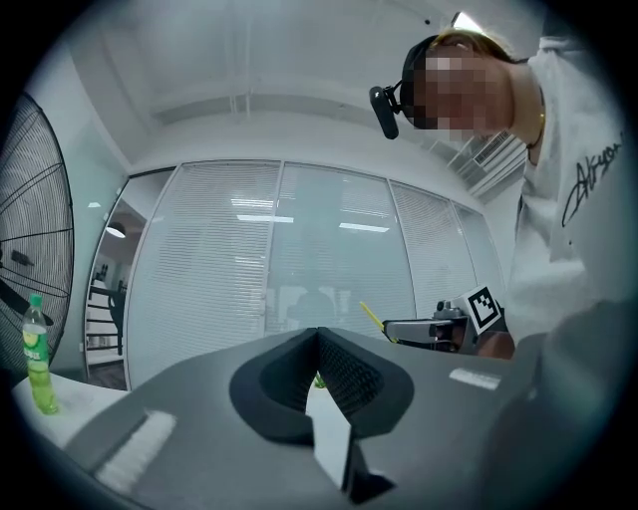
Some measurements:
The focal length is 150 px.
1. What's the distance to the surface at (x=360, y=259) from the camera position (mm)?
approximately 1078 mm
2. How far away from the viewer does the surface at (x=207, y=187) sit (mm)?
approximately 1067 mm
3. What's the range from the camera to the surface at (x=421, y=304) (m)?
approximately 1.050 m
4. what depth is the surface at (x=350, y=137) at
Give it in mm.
approximately 1654 mm
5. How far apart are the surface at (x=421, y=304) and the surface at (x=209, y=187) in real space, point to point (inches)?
approximately 79.9 in
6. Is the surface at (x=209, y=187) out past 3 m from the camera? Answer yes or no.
no
